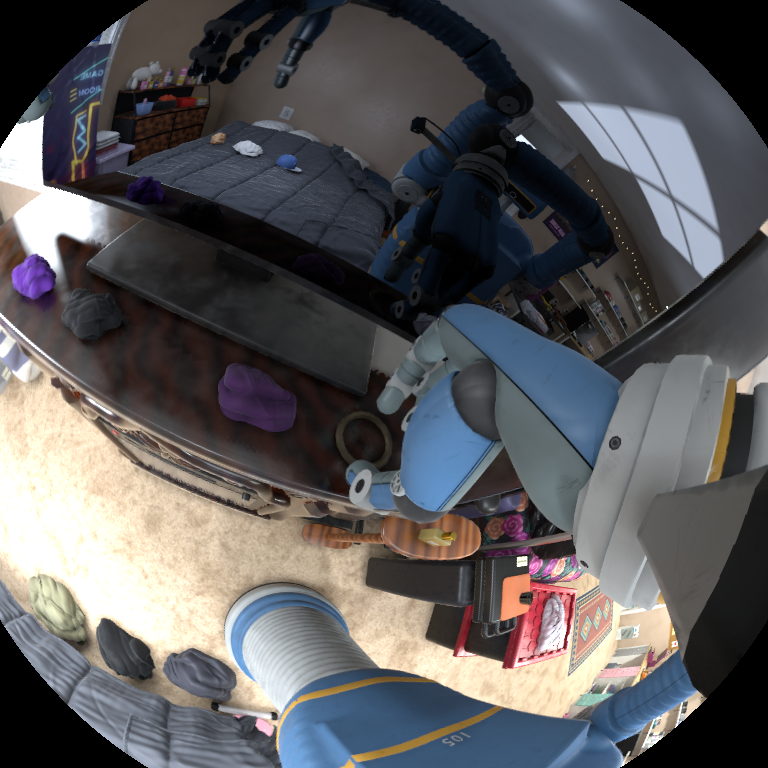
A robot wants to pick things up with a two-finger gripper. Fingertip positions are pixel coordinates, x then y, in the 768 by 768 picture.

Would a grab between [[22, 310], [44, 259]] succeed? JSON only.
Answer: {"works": true}

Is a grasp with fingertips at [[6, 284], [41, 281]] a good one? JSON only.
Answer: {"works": false, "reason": "finger_hits_object"}

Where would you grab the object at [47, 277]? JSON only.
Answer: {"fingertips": [[11, 296], [53, 265]]}

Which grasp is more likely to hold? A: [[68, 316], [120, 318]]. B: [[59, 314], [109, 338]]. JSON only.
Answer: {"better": "B", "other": "slips"}

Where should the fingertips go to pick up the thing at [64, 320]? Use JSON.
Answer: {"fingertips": [[70, 337], [115, 296]]}

